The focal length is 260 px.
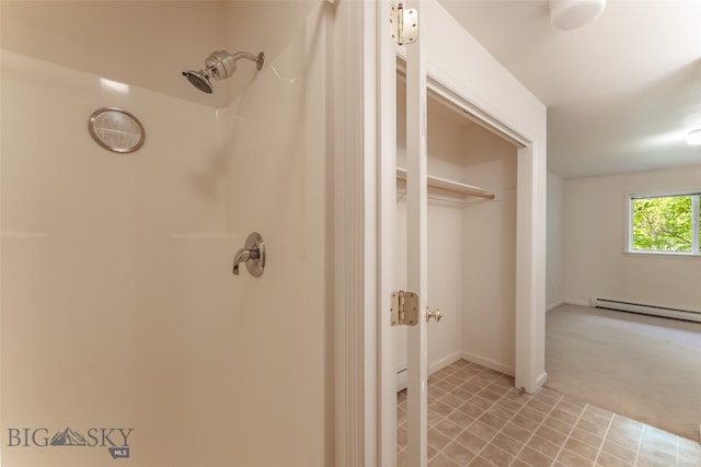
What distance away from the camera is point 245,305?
110 cm

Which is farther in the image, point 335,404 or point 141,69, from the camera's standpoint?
point 141,69

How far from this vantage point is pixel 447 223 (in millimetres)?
2488

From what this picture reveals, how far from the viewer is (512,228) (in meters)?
2.32

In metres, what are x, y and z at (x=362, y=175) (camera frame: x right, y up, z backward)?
(0.03, 0.14, -0.62)

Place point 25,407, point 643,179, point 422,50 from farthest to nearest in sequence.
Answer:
point 643,179 → point 25,407 → point 422,50

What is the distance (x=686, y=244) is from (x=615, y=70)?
4262 millimetres

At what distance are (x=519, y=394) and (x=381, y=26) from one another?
258 centimetres

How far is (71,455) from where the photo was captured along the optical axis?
1.10 metres

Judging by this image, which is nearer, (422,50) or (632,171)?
(422,50)

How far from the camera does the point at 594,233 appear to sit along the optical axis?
4.54 m

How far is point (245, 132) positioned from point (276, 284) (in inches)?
27.0

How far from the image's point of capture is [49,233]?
1.08m

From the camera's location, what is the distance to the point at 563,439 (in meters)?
1.56

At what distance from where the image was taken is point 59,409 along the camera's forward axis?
3.55 ft

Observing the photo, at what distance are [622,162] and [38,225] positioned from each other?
19.7 ft

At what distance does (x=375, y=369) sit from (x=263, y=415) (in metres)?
0.60

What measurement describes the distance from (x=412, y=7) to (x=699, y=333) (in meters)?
5.38

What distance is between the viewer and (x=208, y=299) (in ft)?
4.46

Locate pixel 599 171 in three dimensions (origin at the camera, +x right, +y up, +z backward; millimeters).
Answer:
(4122, 1033, -4219)

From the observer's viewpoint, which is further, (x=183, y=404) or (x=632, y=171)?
(x=632, y=171)

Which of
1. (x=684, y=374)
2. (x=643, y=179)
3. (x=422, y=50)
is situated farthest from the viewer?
(x=643, y=179)

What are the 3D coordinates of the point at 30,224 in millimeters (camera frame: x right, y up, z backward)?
(-1316, 36, -1048)
